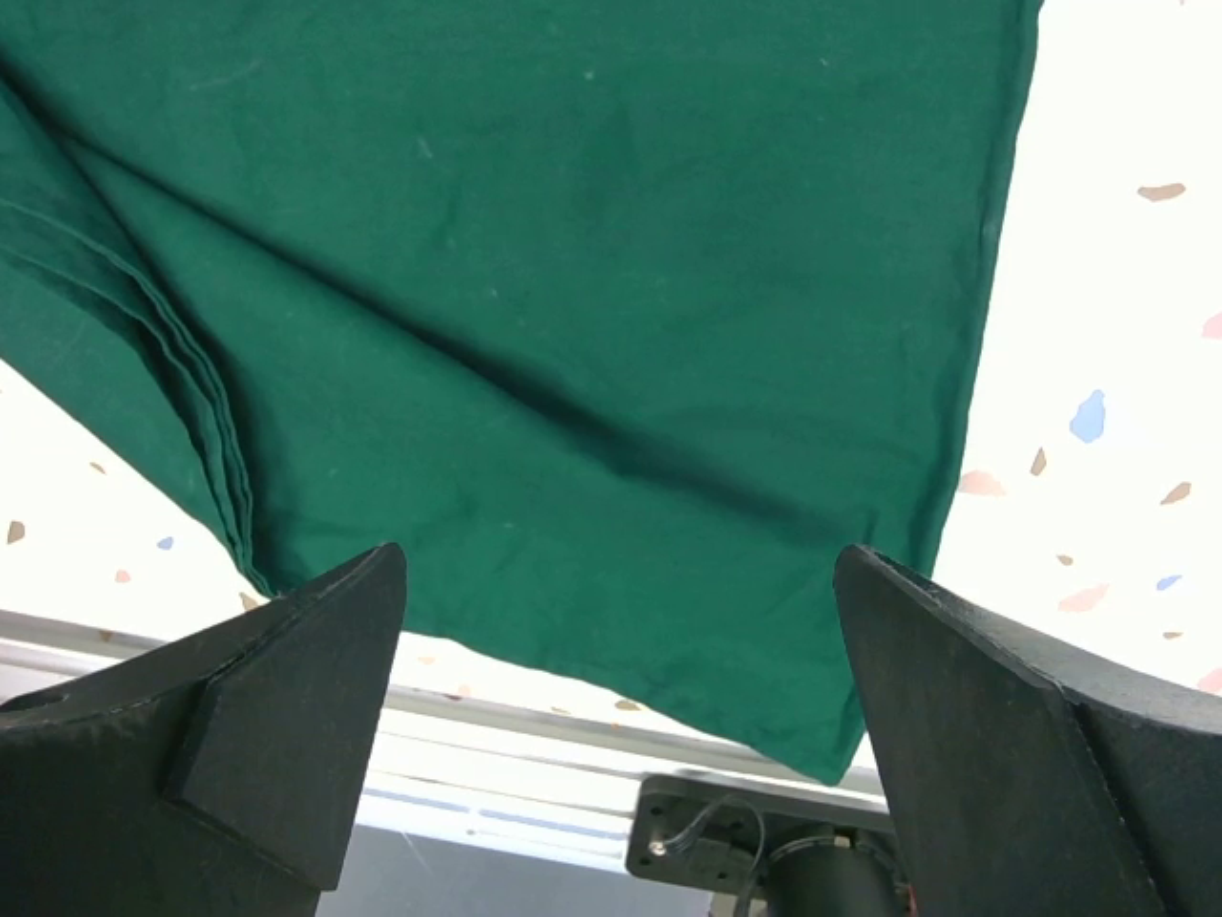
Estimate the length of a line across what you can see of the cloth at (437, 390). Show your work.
Real span ≈ 36.0 cm
Opposite edges: (44, 390), (970, 390)
Span in the image = 970 − 44 = 926 px
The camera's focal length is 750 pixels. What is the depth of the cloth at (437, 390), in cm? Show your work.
Distance from the camera = focal length × real span / span in the image = 750 × 36.0 / 926 = 29.2 cm
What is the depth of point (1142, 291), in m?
0.251
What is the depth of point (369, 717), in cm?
12.8
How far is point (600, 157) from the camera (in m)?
0.246
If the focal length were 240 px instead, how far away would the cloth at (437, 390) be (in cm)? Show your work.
Distance from the camera = focal length × real span / span in the image = 240 × 36.0 / 926 = 9.3 cm
